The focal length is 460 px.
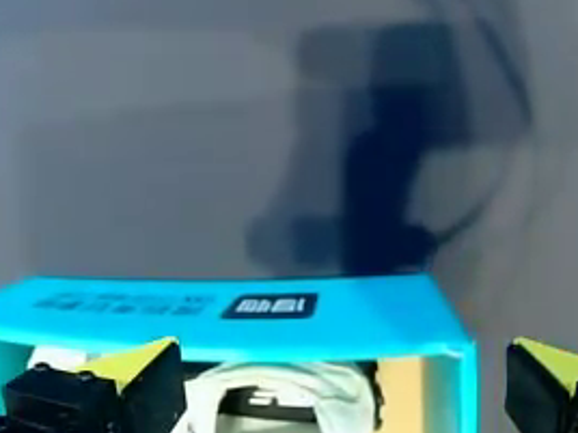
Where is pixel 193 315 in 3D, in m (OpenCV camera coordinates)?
(-0.061, 0.062, 0.278)

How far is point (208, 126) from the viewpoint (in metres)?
0.354

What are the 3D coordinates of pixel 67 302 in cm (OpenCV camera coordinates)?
(-16.5, 6.6, 30.8)

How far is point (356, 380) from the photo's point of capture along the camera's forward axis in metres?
0.278

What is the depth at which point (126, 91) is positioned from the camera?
1.188 ft

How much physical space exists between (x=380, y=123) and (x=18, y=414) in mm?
308

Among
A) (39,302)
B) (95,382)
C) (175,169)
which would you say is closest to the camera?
(95,382)

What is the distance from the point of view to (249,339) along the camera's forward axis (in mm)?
234

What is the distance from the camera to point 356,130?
337 mm

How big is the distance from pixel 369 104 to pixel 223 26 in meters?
0.135

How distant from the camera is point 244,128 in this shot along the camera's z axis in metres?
0.349

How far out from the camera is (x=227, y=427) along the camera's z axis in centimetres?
31.0

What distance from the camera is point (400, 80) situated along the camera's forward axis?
328 mm

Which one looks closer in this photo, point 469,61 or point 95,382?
point 95,382

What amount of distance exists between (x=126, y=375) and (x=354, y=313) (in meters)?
0.186

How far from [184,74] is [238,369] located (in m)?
0.230

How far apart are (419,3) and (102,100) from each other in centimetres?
27.8

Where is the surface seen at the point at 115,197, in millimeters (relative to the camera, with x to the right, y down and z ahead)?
(-149, -14, 372)

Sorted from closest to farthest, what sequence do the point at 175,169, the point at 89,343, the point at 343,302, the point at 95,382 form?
the point at 95,382 < the point at 89,343 < the point at 343,302 < the point at 175,169

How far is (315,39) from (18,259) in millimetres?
349

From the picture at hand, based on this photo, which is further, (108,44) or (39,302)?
(108,44)

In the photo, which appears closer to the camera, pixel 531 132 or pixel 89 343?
pixel 89 343

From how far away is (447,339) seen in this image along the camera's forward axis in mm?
208
